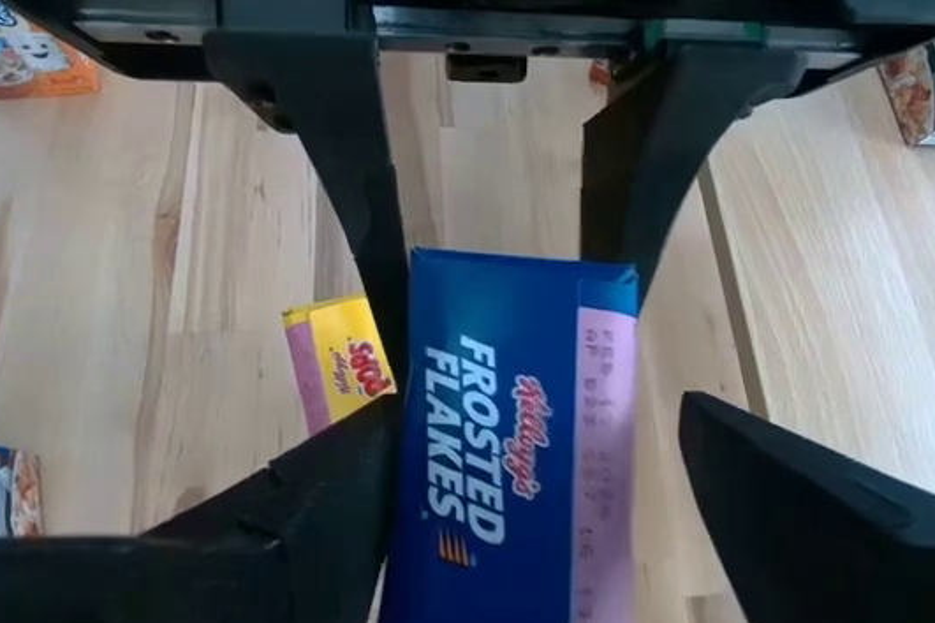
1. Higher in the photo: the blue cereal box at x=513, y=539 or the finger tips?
The finger tips.
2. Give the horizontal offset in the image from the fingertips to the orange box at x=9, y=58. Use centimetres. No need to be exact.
32 cm left.
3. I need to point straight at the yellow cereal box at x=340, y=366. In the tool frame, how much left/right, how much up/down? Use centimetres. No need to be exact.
7 cm left; 5 cm down.
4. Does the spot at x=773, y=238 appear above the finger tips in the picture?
Yes.
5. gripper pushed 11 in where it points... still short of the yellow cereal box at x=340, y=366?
No.
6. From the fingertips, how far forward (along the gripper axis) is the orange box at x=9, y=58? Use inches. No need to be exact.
12 in.
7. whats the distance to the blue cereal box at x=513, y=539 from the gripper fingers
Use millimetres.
28 mm.
